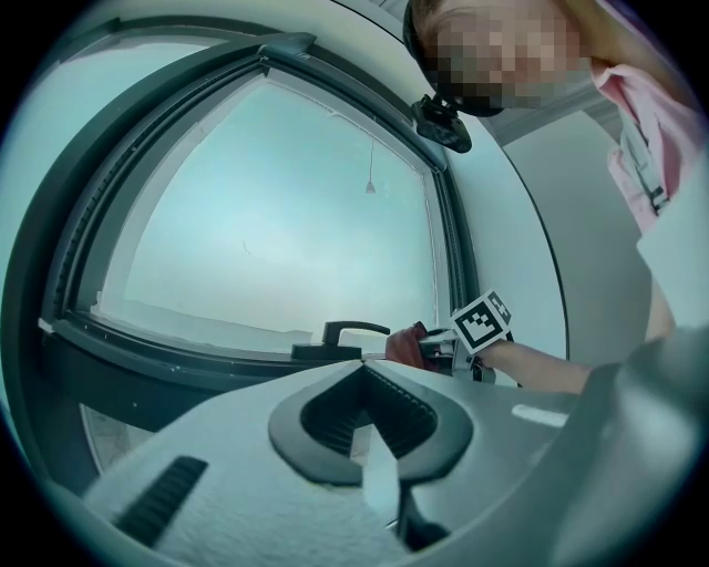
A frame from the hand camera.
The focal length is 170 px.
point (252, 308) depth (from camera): 9.0 inches
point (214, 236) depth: 8.3 inches
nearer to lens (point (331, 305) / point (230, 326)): Point (230, 326)
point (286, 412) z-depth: 2.1 inches
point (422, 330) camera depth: 11.9 inches
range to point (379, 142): 21.0 inches
